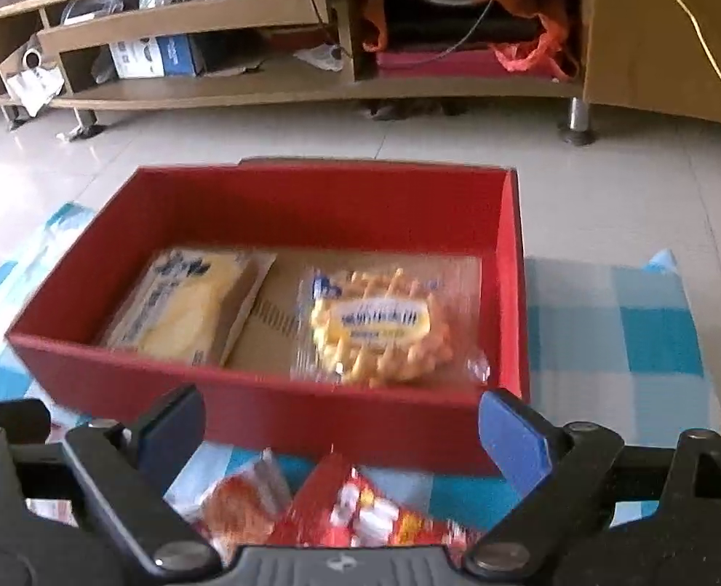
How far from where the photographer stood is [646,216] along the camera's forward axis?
770mm

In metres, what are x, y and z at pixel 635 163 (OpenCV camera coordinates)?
(0.496, -0.227, 0.867)

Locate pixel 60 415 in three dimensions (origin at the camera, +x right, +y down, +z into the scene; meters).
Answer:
(-0.190, 0.080, 0.303)

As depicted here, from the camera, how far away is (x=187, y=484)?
10.66 inches

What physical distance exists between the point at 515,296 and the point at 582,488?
19.2 cm

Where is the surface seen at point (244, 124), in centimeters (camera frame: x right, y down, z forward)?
(-24.3, -35.4, 109.0)

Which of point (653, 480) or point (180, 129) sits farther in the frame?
point (180, 129)

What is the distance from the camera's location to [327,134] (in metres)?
1.021

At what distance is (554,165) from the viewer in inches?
34.66

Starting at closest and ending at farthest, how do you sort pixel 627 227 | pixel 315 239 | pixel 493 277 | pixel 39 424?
1. pixel 39 424
2. pixel 493 277
3. pixel 315 239
4. pixel 627 227

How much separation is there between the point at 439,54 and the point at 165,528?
2.945ft

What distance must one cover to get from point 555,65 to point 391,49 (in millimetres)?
280

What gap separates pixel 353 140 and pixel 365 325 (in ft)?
2.482

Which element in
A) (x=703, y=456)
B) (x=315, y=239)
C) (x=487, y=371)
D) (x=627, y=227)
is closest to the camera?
(x=703, y=456)

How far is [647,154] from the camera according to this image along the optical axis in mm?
881

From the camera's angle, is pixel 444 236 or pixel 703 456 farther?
pixel 444 236

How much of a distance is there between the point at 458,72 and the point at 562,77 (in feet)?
0.579

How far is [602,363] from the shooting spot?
0.300 meters

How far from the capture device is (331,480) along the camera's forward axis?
254 mm

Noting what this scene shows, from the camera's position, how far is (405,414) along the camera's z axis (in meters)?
0.228

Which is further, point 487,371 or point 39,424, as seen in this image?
point 487,371

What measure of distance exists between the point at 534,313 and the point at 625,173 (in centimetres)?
66.0

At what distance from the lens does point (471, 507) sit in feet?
0.822
